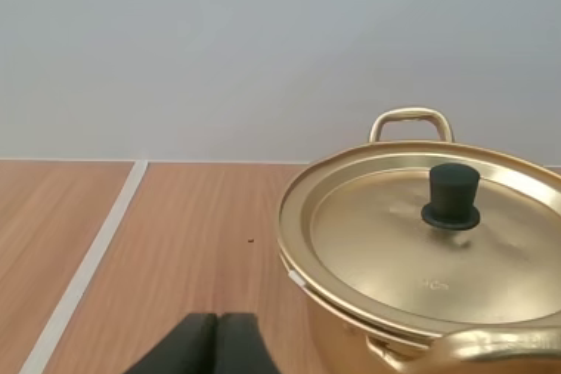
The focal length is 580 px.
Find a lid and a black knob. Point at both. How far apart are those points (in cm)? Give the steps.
Lid: at (510, 246), depth ≈ 26.2 cm
Black knob: at (451, 209), depth ≈ 26.9 cm
Offset across the image ≈ 3.0 cm
Depth offset = 26.9 - 26.2 = 0.7 cm
Total distance = √(offset across the image² + depth offset²) = √(3.0² + 0.7²) = 3.1 cm
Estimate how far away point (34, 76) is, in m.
0.470
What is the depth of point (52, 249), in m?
0.389
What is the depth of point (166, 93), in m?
0.472
